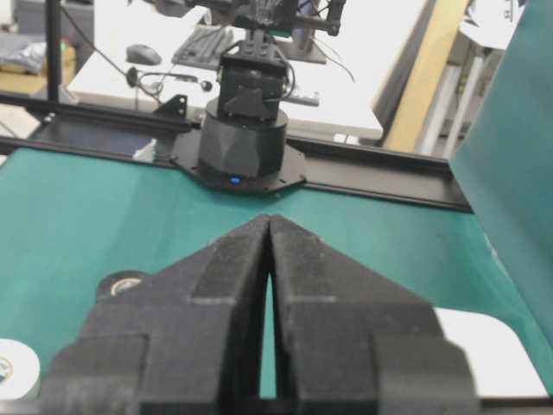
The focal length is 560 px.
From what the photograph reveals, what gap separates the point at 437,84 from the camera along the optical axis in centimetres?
240.4

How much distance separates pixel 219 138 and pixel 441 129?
6.544 feet

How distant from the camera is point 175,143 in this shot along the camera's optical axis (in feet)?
2.772

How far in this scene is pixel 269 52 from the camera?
72.0cm

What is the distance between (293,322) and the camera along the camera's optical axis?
86mm

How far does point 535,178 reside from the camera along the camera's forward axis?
666 mm

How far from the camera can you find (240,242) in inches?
4.96

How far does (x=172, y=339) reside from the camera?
0.080 meters

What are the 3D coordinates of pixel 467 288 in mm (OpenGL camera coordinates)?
(239, -90, -694)

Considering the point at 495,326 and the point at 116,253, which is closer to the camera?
the point at 495,326

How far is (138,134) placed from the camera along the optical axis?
91.2 cm

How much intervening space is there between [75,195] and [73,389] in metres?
0.686

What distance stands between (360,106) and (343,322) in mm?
1303

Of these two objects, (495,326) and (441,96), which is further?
(441,96)

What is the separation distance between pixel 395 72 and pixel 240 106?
1.658 metres

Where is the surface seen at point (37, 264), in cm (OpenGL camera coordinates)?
(-25.1, -5.2, -59.2)

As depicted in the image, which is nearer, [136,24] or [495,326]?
[495,326]

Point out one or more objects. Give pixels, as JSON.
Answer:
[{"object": "black roll", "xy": [121, 283]}]
